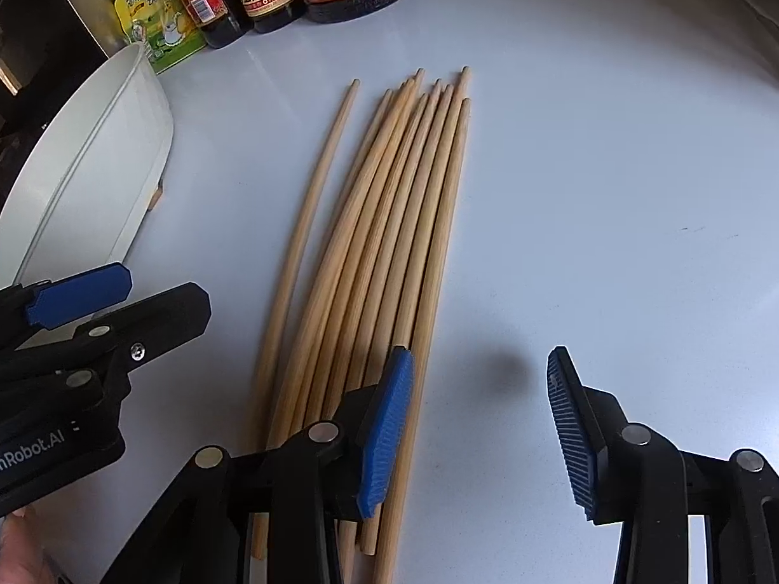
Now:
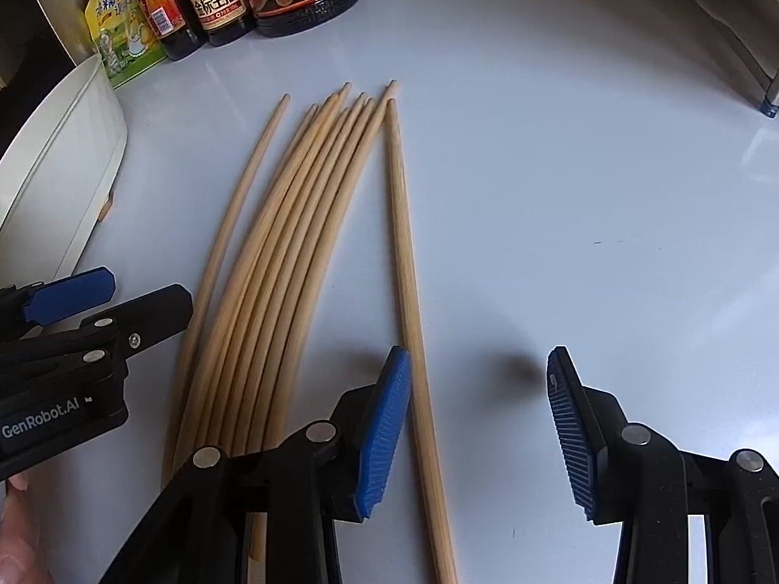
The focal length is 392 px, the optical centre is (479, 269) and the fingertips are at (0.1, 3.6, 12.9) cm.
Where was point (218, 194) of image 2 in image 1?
[290, 178]
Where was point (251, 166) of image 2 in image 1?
[328, 151]
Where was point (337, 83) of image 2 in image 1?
[409, 69]
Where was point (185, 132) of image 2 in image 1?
[232, 121]
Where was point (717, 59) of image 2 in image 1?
[765, 54]
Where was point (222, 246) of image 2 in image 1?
[303, 230]
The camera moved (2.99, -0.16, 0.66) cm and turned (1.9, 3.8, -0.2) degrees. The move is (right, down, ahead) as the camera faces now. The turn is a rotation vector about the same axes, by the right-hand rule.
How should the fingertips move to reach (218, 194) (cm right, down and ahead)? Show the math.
Match in image 1: (290, 178)
Lens distortion: too large to triangulate
Estimated depth ≈ 17.6 cm
Right of the camera ≈ -14.2 cm
Down from the camera ≈ -4.1 cm
Offset = (right, down, depth) - fingertips = (-14.2, -4.1, 17.6) - (0.1, 3.6, 12.9) = (-14.3, -7.7, 4.7) cm
Is that point where the fingertips would close? no
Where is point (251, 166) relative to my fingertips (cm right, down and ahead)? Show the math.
Match in image 1: (328, 151)
Lens distortion: too large to triangulate
Estimated depth ≈ 17.8 cm
Right of the camera ≈ -12.1 cm
Down from the camera ≈ -5.5 cm
Offset = (right, down, depth) - fingertips = (-12.1, -5.5, 17.8) - (0.1, 3.6, 12.9) = (-12.2, -9.1, 4.9) cm
Is that point where the fingertips would close? no
